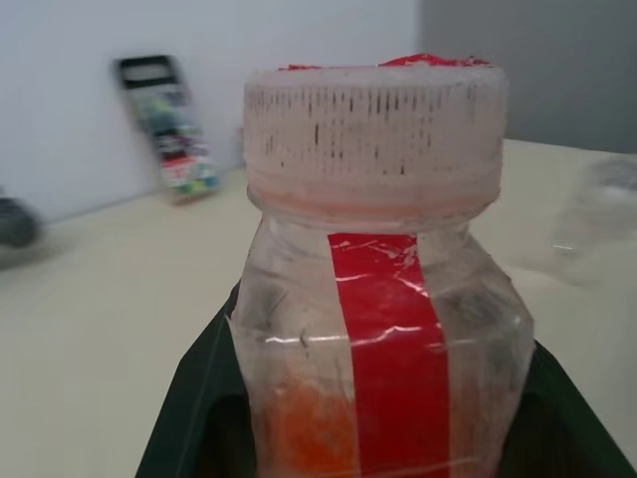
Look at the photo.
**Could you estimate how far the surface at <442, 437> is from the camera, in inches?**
2.4 in.

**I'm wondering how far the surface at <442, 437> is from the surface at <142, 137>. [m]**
0.571 m.

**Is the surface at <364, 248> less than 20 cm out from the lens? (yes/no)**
Yes.

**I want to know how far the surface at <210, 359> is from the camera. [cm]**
6.5 cm.

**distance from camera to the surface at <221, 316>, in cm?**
7.2 cm.

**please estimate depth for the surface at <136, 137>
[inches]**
21.0 in.

